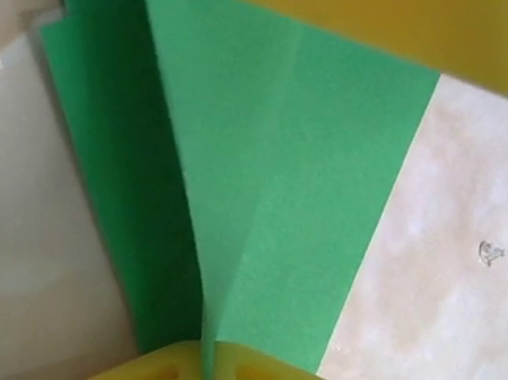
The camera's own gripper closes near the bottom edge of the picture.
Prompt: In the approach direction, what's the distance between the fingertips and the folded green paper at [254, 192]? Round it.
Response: 0.01 metres

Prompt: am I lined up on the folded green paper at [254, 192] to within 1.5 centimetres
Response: no

